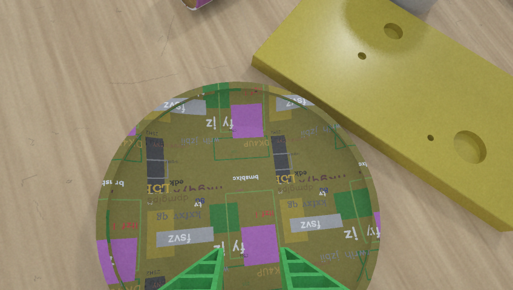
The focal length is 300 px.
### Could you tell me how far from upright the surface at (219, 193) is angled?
around 90°

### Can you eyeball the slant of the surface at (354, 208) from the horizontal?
around 30°

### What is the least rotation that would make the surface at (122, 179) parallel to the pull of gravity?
around 52°

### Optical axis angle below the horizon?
around 68°

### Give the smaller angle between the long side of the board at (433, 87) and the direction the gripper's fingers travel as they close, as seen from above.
around 35°

